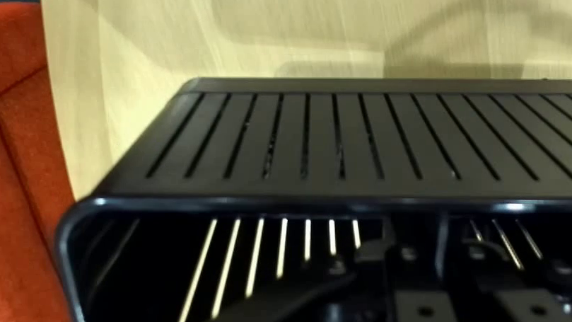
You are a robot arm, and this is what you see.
Find the depth of the spot at 88,169. 33.3 cm
What distance is the inner divider at pixel 441,248 from the camera at? 13.0 cm
Tell me the distance from the viewpoint to the spot at 353,49. 28.0 cm
When you look at this photo, can you tell me which of the two, the spot at 39,18 or the spot at 551,76, is positioned farther away from the camera that took it? the spot at 39,18
What is the distance between the inner divider at pixel 441,248 and the spot at 514,101, measured point to point? 9.0 cm
